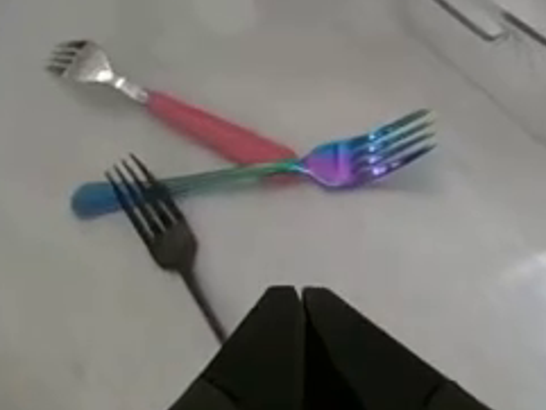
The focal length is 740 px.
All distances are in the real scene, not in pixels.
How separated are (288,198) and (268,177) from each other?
1.7 cm

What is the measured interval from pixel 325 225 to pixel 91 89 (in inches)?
7.08

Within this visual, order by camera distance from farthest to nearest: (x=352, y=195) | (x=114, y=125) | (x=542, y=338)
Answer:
(x=114, y=125)
(x=352, y=195)
(x=542, y=338)

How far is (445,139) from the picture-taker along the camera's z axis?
360 mm

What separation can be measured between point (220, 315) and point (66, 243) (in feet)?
0.351

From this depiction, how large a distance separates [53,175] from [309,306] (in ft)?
1.179

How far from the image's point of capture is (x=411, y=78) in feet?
1.243

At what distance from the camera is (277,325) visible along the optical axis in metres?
0.091

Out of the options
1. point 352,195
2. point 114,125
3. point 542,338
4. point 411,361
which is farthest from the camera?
point 114,125

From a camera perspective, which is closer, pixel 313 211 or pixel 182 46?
pixel 313 211

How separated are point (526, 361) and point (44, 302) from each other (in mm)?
246

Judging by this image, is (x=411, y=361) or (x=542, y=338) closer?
(x=411, y=361)

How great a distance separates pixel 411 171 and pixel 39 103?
0.239 metres

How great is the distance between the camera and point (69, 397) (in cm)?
37.1

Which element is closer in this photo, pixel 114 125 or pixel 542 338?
pixel 542 338

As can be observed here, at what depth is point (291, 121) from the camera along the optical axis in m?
0.391

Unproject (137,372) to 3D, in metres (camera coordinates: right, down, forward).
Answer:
(-0.068, 0.083, 0.365)

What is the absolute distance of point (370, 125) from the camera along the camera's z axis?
0.375m

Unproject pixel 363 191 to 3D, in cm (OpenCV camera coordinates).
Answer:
(4.3, -0.7, 36.3)

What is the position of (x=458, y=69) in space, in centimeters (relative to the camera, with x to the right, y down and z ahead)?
(9.2, -6.8, 37.1)

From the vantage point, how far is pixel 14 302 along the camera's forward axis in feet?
1.328

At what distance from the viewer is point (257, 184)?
38.3 cm

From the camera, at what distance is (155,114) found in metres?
0.416
